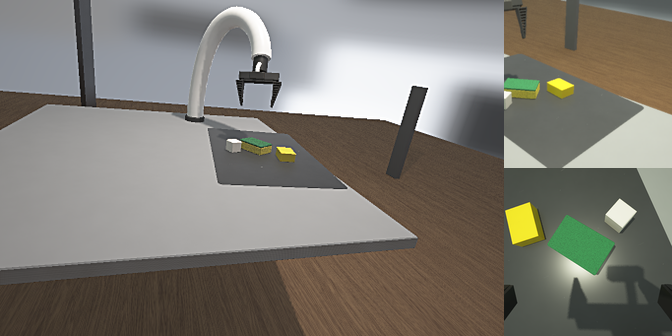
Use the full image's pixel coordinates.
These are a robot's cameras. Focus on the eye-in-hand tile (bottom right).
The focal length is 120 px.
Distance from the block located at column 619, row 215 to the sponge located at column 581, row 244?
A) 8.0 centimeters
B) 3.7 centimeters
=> A)
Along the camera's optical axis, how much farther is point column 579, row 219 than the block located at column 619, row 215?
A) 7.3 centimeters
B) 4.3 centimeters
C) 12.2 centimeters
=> B)
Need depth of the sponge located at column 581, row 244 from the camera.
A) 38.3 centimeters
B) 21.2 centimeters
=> B)
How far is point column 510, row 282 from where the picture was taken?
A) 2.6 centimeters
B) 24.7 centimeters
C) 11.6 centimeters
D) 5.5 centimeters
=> B)
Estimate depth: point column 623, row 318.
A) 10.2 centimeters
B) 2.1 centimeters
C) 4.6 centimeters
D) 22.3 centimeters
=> D)
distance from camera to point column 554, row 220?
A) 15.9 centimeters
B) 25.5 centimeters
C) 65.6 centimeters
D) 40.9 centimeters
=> B)
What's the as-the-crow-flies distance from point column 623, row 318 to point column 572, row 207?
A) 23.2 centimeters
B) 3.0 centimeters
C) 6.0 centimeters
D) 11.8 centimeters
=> A)
